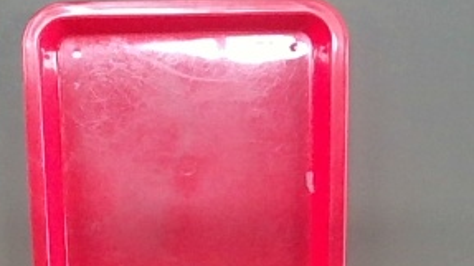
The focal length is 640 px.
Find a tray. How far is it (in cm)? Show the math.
Location: (184, 199)
Opposite edges: (30, 194), (346, 194)
Span in the image = 346 − 30 = 316 px
True span ≈ 26.6 cm
Depth = focal length × true span ÷ span in the image = 640 × 26.6 ÷ 316 = 53.9 cm
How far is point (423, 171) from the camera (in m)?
0.56
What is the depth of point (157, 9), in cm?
52.1
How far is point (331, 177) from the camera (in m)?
0.54
